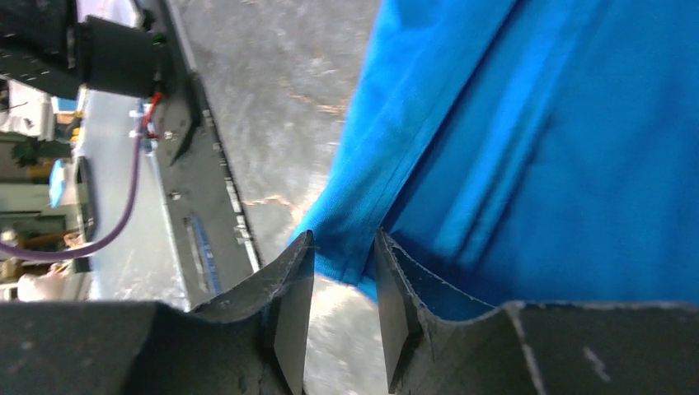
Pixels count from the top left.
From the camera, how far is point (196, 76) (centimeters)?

30.6 centimeters

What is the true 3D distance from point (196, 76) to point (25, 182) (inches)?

237.2 inches

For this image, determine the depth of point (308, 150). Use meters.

0.196 meters

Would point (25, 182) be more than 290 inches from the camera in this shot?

nope

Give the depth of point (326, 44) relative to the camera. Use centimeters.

18.7 centimeters

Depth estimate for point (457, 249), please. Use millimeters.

131 millimeters

